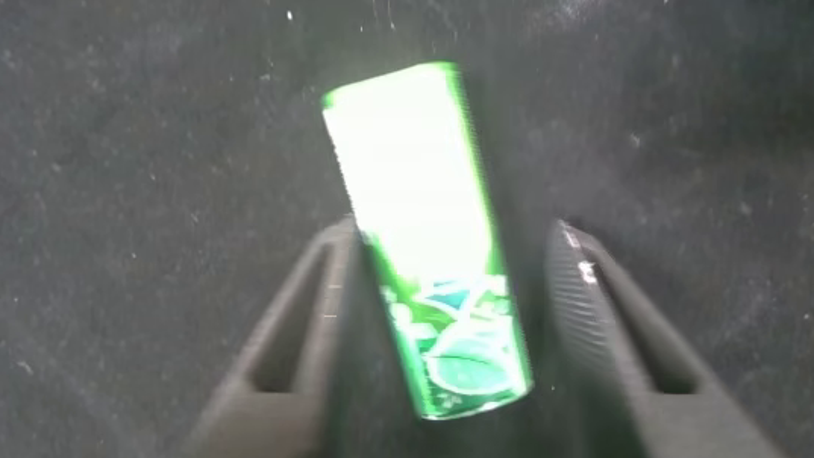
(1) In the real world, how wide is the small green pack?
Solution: 2.8 cm
